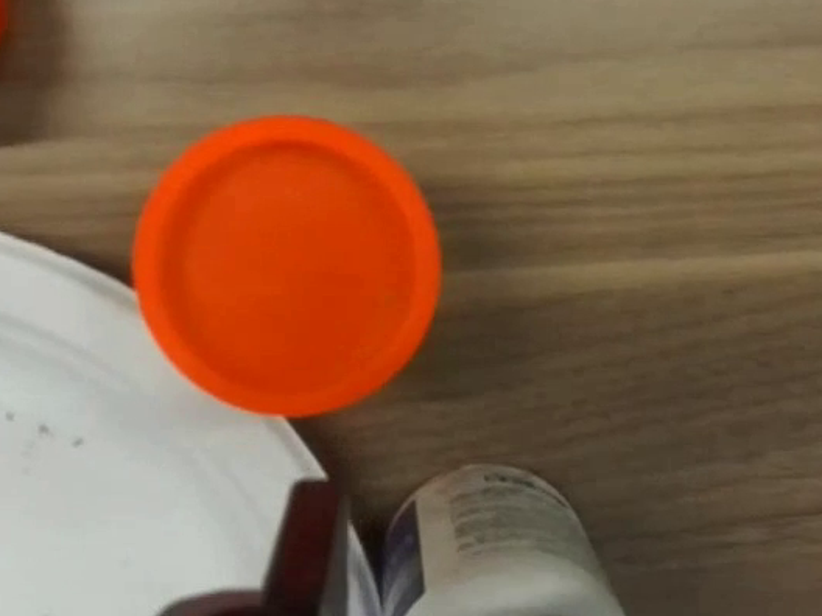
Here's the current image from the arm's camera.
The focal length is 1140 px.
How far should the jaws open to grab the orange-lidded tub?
50 mm
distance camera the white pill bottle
190 mm
